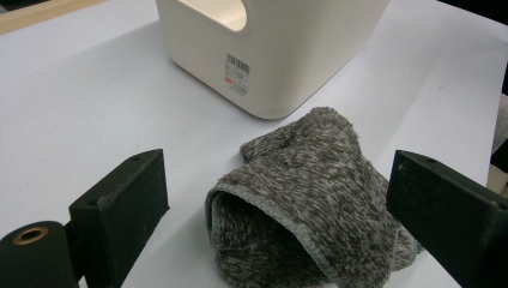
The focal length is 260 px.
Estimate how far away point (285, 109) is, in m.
0.248
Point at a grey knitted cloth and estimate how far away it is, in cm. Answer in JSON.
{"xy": [306, 231], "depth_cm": 11.3}
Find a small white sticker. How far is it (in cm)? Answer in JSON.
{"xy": [237, 71], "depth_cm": 22.4}
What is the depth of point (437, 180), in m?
0.074
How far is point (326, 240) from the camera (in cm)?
11.4
